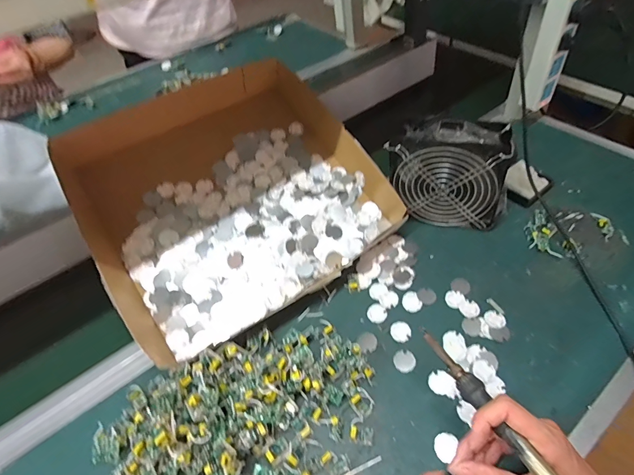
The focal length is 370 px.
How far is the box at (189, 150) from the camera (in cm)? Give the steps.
Opposite edges: (109, 298), (360, 144)
True size ≈ 43.0 cm
Apparent size = √((360 - 109)² + (298 - 144)²) = 294 px
Depth = focal length × true size / apparent size = 370 × 43.0 / 294 = 54.1 cm
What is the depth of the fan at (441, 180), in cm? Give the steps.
Opposite edges: (383, 147), (514, 147)
True size ≈ 18.4 cm
Apparent size = 514 - 383 = 131 px
Depth = focal length × true size / apparent size = 370 × 18.4 / 131 = 52.0 cm
